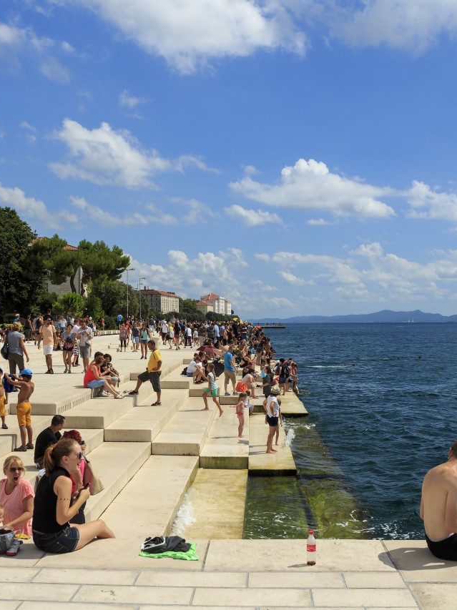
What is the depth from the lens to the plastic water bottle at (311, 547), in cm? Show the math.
Edge pixels: (311, 529), (311, 565)
Physical span parallel to the image plane ≈ 31.7 cm
Apparent span = 565 − 529 = 36 px
Focal length ≈ 620 px
Distance = focal length × physical span / apparent span = 620 × 31.7 / 36 = 545.9 cm
